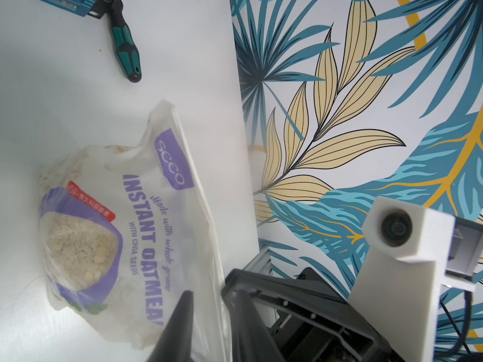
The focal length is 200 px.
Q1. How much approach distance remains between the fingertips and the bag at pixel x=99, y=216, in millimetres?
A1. 47 mm

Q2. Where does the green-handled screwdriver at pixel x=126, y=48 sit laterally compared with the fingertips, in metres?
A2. Left 0.118 m

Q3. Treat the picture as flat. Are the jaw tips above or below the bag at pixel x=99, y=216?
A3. Below

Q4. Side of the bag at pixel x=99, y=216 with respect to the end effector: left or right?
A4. Left

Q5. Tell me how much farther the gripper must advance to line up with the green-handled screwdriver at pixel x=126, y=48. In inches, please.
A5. 10.2 in

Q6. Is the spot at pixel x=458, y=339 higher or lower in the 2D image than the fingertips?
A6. Lower

